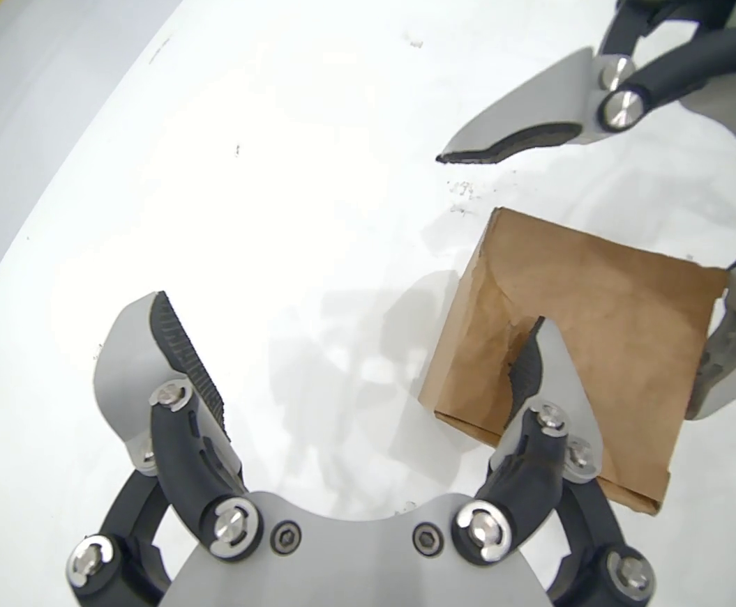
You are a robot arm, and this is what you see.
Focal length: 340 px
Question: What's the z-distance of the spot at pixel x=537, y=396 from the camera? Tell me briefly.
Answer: It's roughly 0.087 m from the lens.

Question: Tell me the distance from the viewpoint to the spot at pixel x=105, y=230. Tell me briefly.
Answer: Its depth is about 0.236 m.

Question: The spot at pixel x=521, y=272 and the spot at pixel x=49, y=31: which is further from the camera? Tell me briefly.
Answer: I'd go with the spot at pixel x=49, y=31.

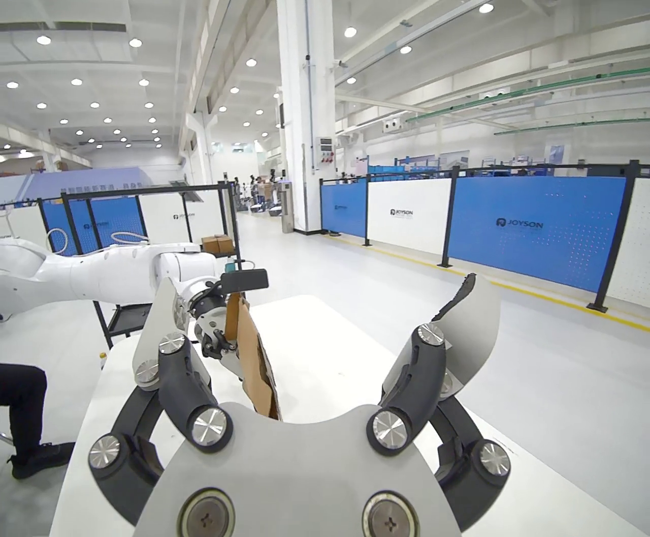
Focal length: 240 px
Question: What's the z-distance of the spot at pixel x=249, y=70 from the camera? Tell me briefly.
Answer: It's roughly 4.382 m from the lens.

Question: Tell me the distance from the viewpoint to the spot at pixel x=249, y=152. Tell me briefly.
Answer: Its depth is about 4.905 m.

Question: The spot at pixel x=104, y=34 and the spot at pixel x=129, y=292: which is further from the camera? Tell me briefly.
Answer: I'd go with the spot at pixel x=104, y=34.

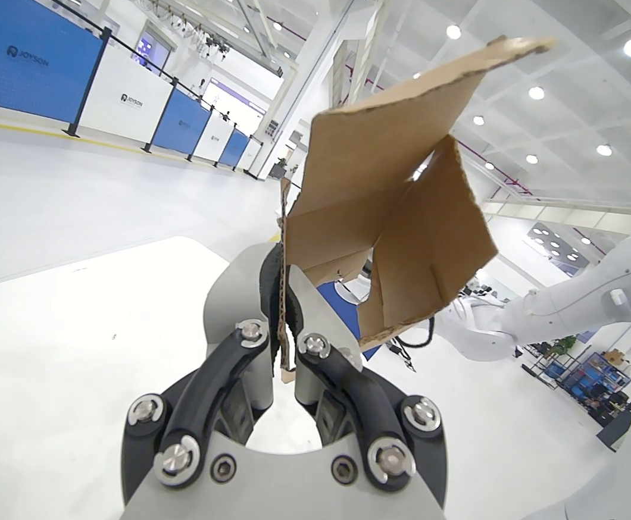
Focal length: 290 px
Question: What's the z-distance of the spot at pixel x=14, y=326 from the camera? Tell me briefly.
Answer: It's roughly 0.263 m from the lens.

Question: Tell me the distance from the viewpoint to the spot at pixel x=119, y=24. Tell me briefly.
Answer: Its depth is about 4.215 m.

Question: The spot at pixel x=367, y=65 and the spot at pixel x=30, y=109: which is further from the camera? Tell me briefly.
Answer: I'd go with the spot at pixel x=367, y=65.

